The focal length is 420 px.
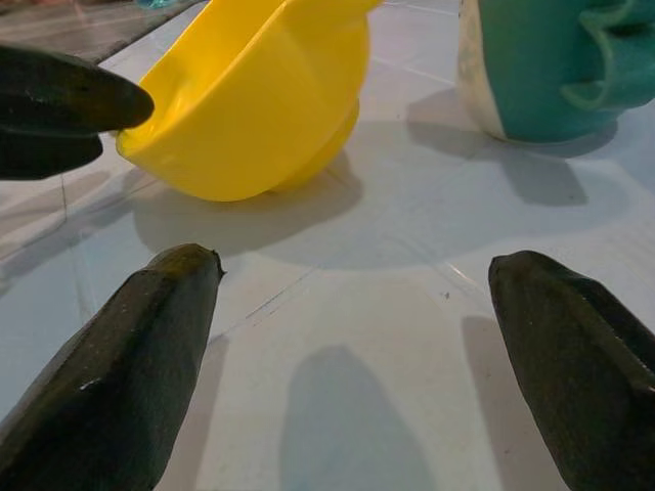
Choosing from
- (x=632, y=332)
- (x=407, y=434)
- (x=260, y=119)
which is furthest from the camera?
(x=260, y=119)

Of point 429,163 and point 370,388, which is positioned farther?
point 429,163

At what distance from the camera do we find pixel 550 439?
77 millimetres

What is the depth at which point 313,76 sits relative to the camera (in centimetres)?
13.1

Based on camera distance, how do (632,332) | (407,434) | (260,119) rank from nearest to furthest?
(632,332) → (407,434) → (260,119)

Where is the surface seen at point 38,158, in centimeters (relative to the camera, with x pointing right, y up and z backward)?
(-10.7, 3.0, -15.4)

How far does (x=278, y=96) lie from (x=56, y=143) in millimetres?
92

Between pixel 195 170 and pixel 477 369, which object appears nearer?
pixel 477 369

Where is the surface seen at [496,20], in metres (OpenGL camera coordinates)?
(0.059, 0.076, -0.144)

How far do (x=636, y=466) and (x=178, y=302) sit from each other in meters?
0.074

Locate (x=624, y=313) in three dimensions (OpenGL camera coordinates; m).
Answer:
(0.048, -0.012, -0.067)

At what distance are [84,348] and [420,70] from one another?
0.245 metres

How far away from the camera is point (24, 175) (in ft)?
0.507

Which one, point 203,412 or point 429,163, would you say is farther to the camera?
point 429,163

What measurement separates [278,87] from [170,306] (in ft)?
0.266

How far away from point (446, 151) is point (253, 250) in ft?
0.315

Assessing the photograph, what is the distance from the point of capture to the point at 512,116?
171mm

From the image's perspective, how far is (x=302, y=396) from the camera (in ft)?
0.353

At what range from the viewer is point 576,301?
7.0 cm

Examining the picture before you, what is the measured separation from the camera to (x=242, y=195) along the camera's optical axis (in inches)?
6.53

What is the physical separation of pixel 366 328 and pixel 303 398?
0.027 meters

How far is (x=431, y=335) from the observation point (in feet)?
0.382

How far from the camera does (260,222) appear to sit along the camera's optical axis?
168 millimetres
